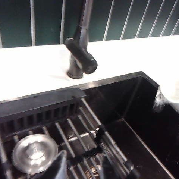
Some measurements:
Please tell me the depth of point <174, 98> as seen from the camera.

About 32.4 centimeters.

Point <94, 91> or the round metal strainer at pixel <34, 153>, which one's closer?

The round metal strainer at pixel <34, 153>.

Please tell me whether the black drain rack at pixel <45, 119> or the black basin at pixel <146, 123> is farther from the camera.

The black basin.

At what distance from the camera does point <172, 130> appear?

About 49.2 centimeters.

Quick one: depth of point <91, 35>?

About 53.3 centimeters.

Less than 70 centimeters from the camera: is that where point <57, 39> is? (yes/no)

Yes.

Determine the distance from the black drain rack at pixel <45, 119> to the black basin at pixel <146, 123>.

About 34.5 centimeters.

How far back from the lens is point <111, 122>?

About 63.8 centimeters.

